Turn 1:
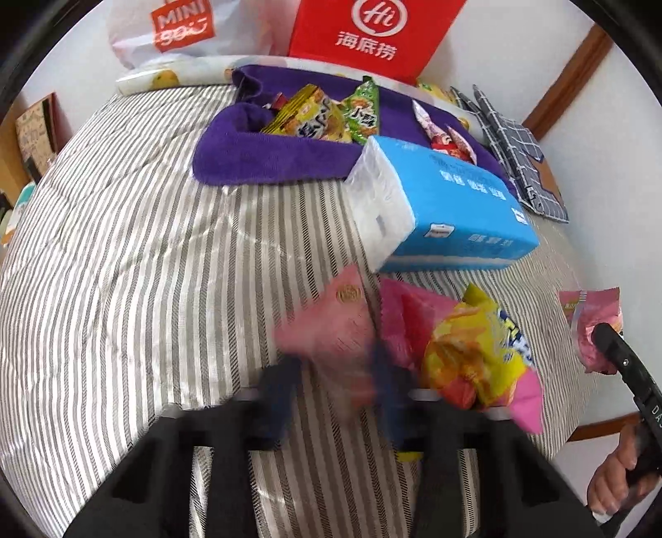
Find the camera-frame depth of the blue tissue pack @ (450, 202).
approx. 13.9 centimeters
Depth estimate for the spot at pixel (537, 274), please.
approx. 25.2 centimeters
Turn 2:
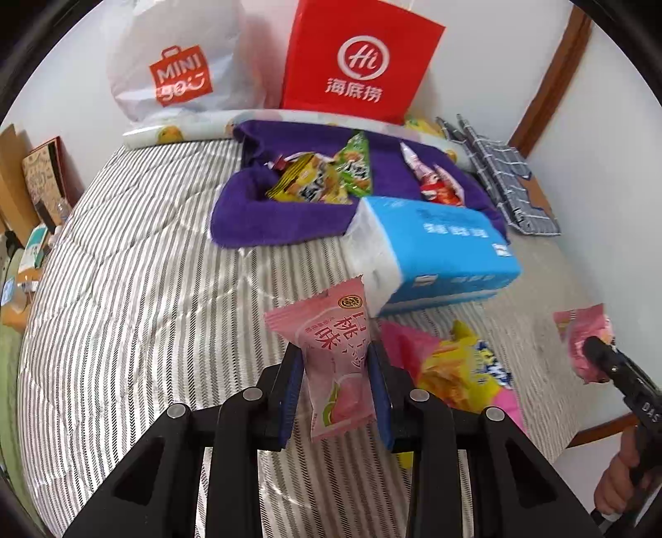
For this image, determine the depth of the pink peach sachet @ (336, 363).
approx. 11.5 centimeters
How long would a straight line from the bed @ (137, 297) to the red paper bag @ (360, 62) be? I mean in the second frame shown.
approx. 44.2 centimeters
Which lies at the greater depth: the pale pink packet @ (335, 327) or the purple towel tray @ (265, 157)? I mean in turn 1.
the purple towel tray
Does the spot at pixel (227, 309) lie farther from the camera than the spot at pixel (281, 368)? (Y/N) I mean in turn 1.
Y
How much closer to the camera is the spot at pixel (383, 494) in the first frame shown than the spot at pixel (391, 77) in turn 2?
22.2 centimeters
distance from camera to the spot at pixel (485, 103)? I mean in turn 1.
approx. 34.3 centimeters
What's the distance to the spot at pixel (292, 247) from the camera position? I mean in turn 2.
approx. 22.5 centimeters
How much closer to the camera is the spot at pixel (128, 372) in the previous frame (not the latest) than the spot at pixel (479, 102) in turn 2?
37.5 centimeters
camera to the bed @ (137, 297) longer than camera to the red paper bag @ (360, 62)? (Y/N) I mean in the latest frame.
N
